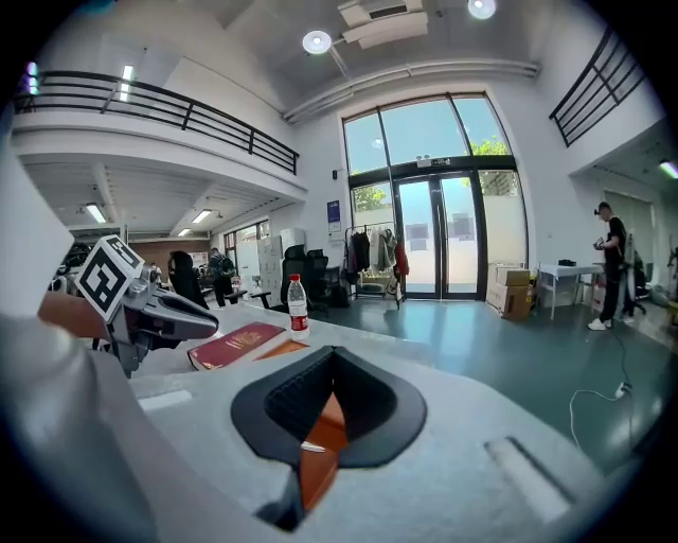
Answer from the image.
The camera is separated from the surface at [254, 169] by 2.4 metres.
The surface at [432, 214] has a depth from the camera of 2.7 metres.
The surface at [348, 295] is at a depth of 3.0 metres.
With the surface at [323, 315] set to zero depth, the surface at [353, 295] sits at 0.8 metres.
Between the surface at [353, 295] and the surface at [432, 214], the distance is 2.3 metres.
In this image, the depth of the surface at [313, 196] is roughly 3.5 metres.
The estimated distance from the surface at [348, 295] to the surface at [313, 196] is 2.4 metres.
